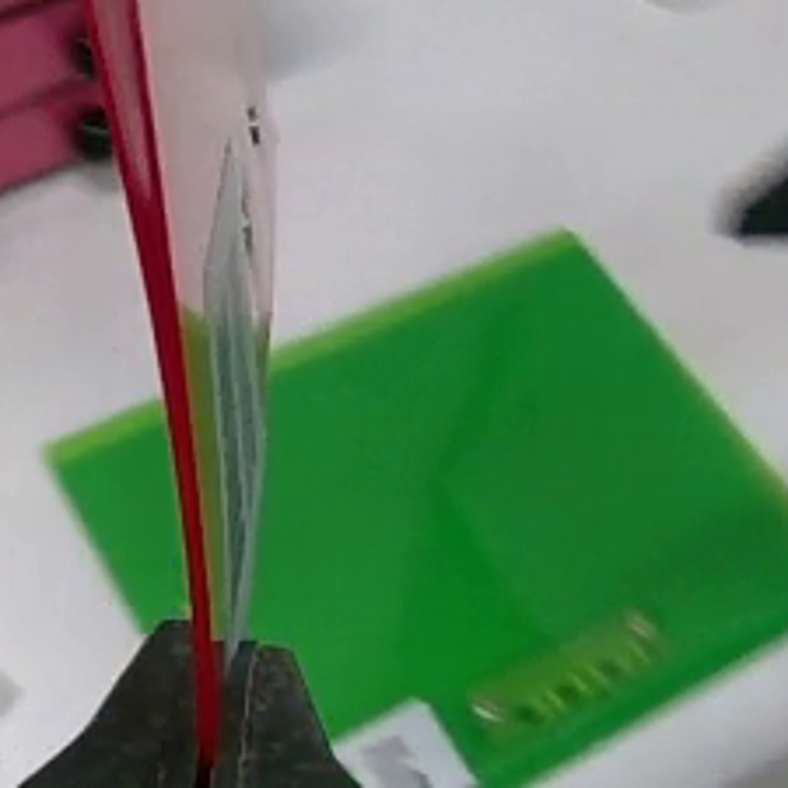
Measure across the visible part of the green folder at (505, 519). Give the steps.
Real size ≈ 24.0 cm
Edge pixels: (381, 306), (624, 724)
Size in the image = √((624 − 381)² + (724 − 306)²) = 484 px
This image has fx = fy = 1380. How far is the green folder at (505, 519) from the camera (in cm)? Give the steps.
Depth = focal length × real size / size in the image = 1380 × 24.0 / 484 = 68.4 cm
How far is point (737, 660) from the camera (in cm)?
64.1
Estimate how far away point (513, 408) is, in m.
0.687
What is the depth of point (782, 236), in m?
0.400
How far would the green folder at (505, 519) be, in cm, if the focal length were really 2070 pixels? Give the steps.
Depth = focal length × real size / size in the image = 2070 × 24.0 / 484 = 102.6 cm
